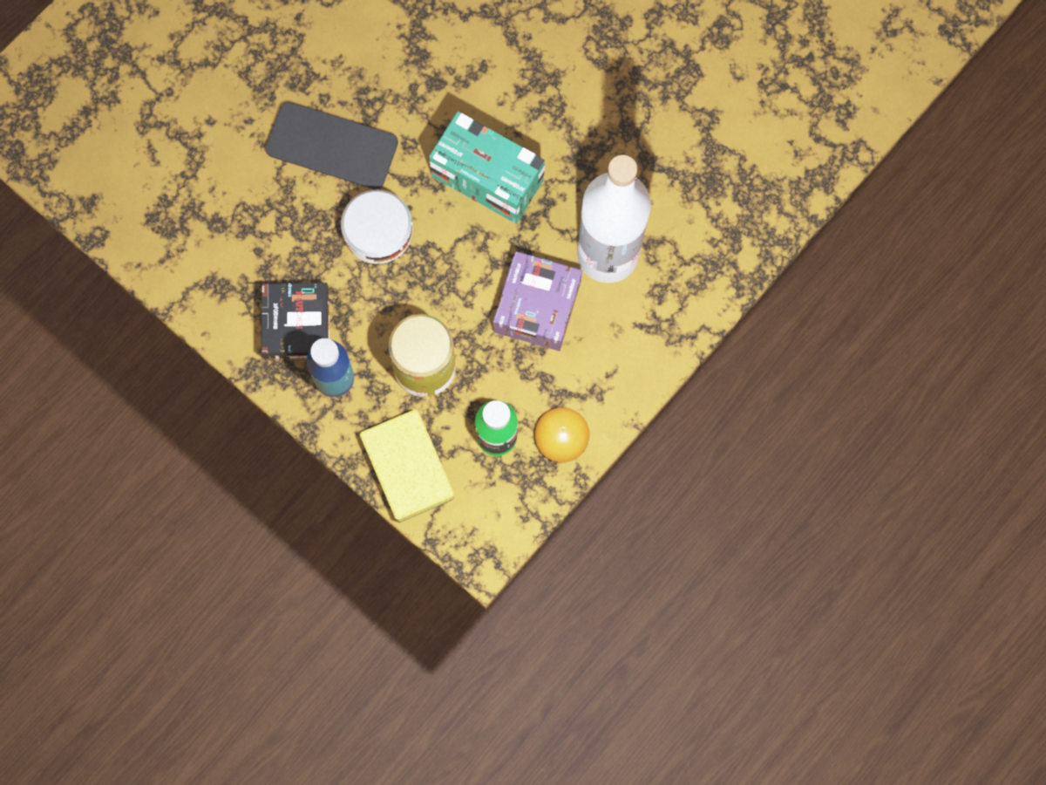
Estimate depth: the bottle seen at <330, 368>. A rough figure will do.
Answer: 217 centimetres
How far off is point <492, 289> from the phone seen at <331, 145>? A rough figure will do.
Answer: 27 centimetres
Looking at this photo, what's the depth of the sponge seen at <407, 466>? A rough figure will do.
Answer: 223 centimetres
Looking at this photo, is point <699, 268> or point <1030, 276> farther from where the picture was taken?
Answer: Point <1030, 276>
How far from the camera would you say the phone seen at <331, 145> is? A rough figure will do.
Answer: 234 centimetres
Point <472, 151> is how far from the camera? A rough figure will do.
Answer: 227 centimetres
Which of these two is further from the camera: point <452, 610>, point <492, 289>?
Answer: Point <452, 610>
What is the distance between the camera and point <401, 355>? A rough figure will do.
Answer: 217 centimetres
